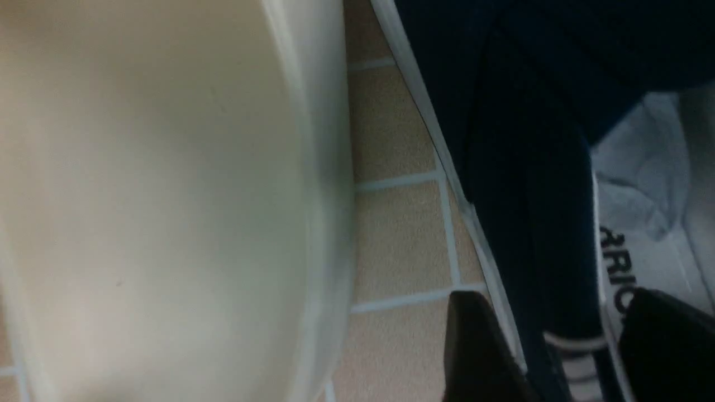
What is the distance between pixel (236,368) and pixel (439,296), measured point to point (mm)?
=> 69 millimeters
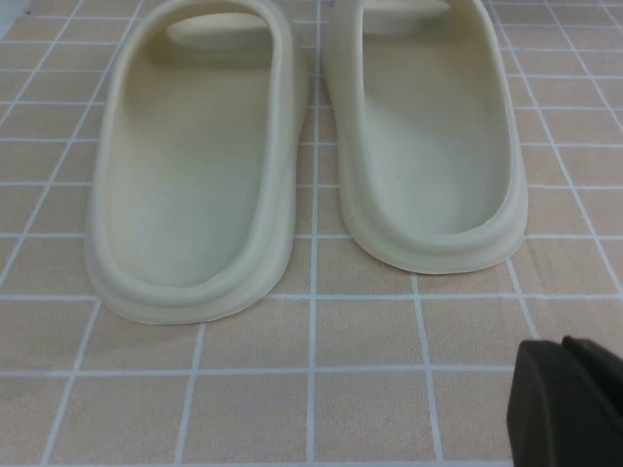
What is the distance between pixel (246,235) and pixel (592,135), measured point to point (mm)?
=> 234 millimeters
